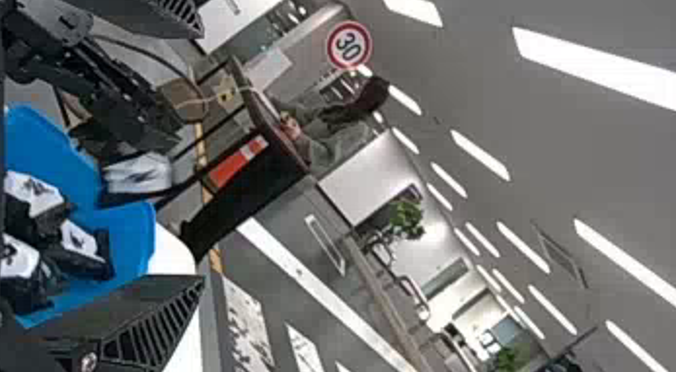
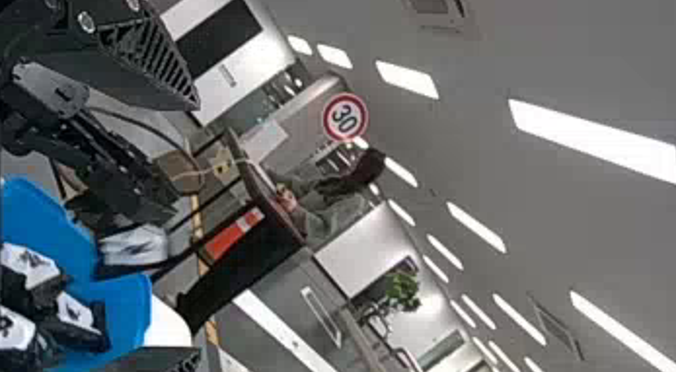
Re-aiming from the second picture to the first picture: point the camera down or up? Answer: down
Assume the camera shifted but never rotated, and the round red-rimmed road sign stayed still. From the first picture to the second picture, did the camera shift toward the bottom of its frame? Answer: no
